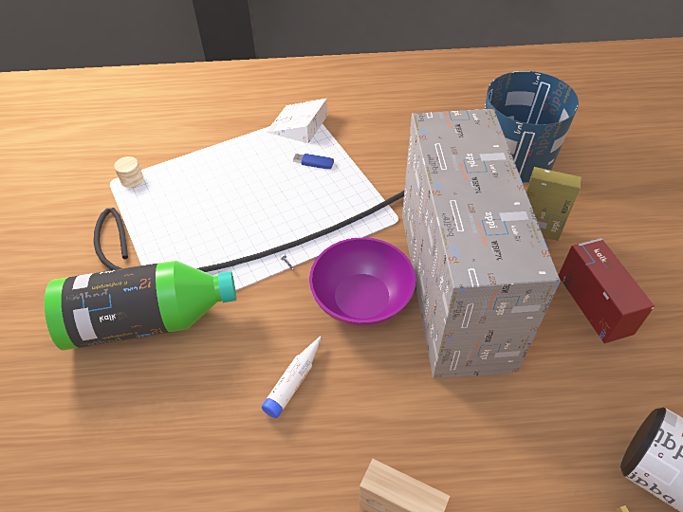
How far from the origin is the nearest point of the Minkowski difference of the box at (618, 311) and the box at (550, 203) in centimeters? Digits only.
4.4
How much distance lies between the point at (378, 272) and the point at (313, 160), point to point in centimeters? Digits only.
19.2
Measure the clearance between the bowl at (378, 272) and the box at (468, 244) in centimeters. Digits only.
0.5
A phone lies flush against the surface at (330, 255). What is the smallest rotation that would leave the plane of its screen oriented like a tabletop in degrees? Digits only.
70
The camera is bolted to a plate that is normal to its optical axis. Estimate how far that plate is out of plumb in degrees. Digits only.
51
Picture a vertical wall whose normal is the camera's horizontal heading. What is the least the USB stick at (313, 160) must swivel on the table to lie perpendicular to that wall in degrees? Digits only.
74
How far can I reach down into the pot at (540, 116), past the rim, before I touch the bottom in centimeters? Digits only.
8.7
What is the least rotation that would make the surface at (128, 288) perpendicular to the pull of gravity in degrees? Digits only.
14
